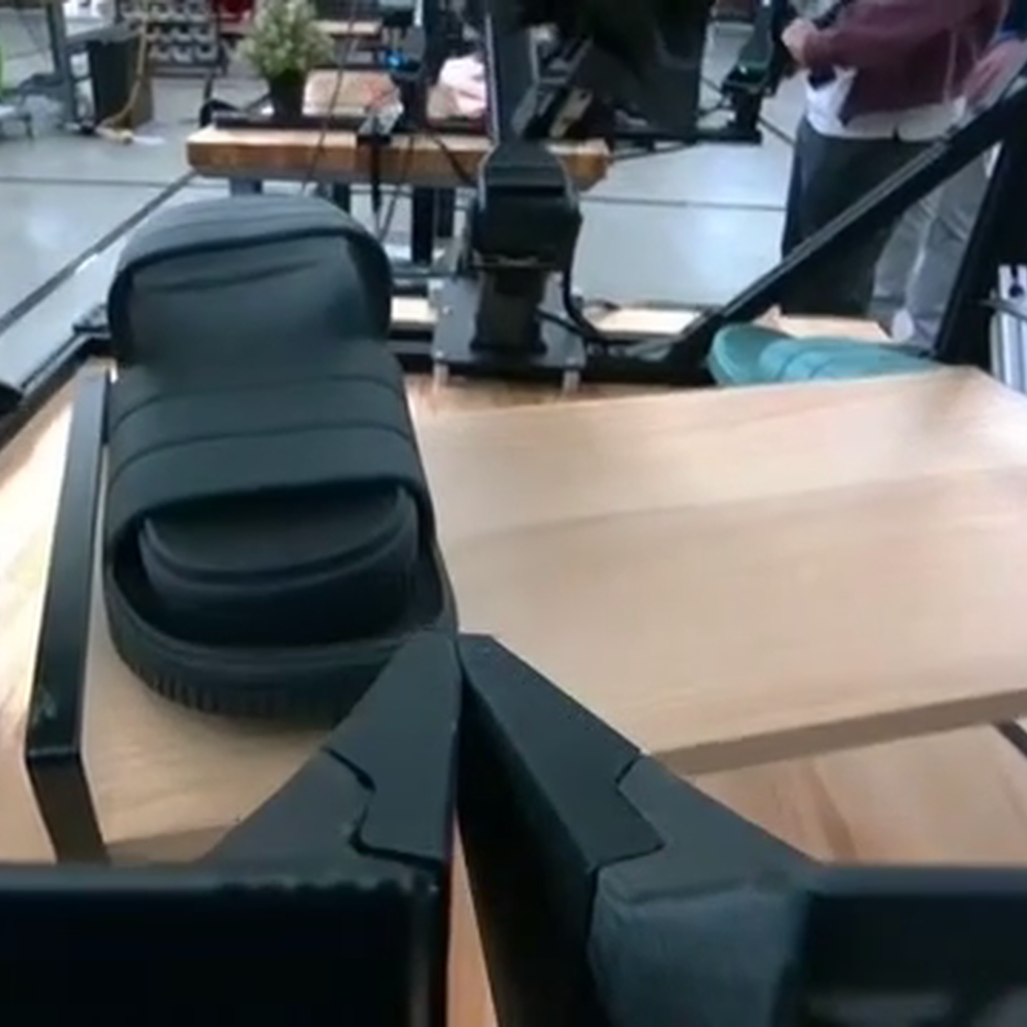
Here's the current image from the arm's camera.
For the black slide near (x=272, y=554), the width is 3.4 inches.
